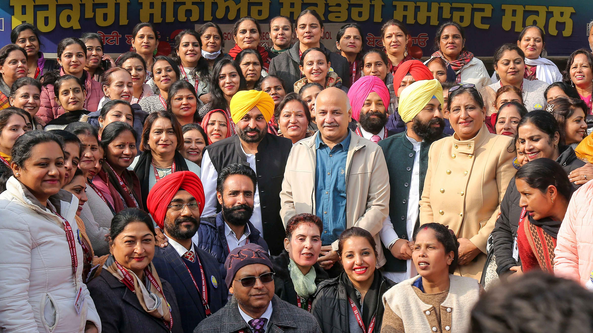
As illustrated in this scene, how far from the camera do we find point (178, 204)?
441 cm

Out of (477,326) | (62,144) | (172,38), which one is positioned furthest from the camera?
(172,38)

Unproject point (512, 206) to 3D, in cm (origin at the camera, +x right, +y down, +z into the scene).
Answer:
(151, 28, 407)

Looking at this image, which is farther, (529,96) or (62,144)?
(529,96)

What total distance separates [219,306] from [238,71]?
3.22 metres

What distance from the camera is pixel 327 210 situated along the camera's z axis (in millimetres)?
4652

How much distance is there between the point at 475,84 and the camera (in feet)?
23.4

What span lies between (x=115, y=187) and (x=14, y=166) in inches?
53.9

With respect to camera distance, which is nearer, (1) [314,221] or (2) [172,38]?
(1) [314,221]

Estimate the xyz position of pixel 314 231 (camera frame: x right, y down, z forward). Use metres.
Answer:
(0.13, 0.49, 4.36)

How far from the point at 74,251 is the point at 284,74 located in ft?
14.3

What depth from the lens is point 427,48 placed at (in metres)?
9.96

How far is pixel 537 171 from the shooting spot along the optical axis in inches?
143

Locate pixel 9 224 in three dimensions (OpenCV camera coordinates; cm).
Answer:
(-148, 30, 301)

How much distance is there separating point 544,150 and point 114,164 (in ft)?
11.0

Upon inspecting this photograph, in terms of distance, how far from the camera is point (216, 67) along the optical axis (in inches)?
258

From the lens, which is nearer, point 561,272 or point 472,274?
point 561,272

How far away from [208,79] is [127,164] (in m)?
2.50

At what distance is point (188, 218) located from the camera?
4.34m

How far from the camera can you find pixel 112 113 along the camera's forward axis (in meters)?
5.55

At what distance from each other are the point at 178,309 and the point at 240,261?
54 cm

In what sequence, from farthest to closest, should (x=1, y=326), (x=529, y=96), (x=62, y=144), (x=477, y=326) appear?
1. (x=529, y=96)
2. (x=62, y=144)
3. (x=1, y=326)
4. (x=477, y=326)

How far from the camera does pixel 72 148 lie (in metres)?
4.05
